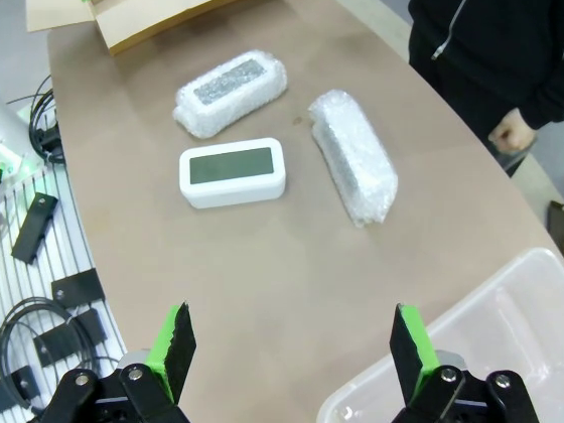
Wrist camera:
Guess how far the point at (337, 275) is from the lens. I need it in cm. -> 39.7cm.
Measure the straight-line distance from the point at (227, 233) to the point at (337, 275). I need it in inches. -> 5.4in.
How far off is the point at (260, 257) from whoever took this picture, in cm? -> 41.4cm.
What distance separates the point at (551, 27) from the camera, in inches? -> 14.8in.
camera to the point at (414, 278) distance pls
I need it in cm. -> 38.6cm.
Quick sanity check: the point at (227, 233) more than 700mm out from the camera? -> No.
